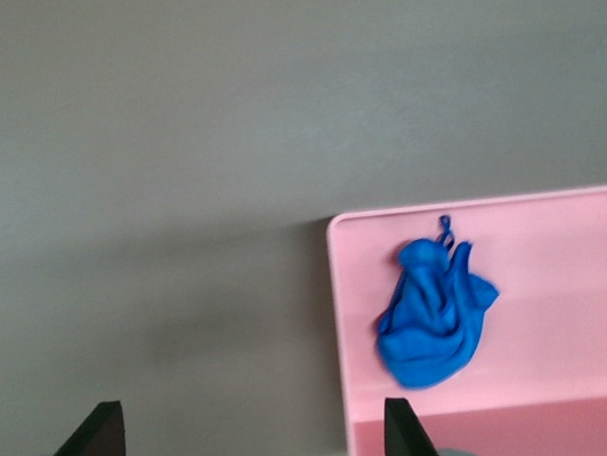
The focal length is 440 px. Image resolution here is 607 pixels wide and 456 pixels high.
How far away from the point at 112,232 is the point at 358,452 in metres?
0.318

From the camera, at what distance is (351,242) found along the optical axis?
0.434 meters

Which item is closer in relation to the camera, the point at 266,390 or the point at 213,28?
the point at 213,28

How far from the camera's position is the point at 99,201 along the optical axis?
1.375ft

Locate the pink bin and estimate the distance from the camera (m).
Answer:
(555, 257), 0.444 m

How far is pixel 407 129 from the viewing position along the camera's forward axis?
422mm

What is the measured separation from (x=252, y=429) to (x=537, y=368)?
0.303 metres

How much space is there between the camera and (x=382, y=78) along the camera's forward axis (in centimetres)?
41.5

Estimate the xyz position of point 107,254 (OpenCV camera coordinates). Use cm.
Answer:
(-19.3, 2.6, 42.6)

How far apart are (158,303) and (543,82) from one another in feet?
1.390

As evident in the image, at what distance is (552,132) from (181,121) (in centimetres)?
34.9

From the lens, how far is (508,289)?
446mm

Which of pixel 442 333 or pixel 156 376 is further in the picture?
pixel 156 376

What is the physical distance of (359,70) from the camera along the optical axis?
0.414 metres

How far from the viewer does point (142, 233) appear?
42.5 centimetres

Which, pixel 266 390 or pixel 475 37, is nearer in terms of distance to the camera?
pixel 475 37

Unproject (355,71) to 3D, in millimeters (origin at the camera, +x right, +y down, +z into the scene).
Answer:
(47, -143, 414)

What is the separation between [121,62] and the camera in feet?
1.325
